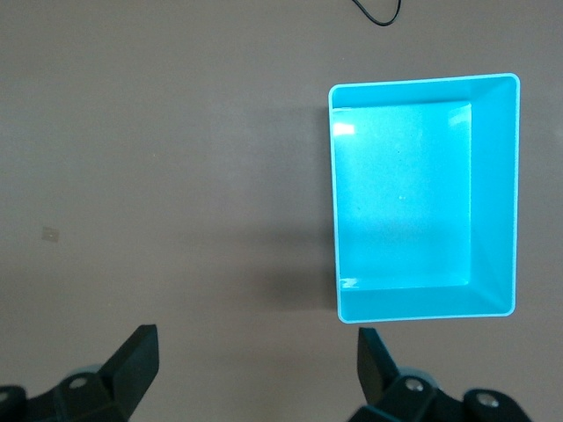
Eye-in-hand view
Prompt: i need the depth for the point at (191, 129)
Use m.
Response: Roughly 0.546 m

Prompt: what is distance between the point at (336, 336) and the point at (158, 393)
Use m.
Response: Roughly 0.330 m

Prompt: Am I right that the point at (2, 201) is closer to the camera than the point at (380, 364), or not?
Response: No

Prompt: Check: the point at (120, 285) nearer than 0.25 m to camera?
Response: No

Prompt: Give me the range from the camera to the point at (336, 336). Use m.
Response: Roughly 0.573 m

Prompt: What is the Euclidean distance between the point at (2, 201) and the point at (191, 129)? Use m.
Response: Roughly 0.348 m

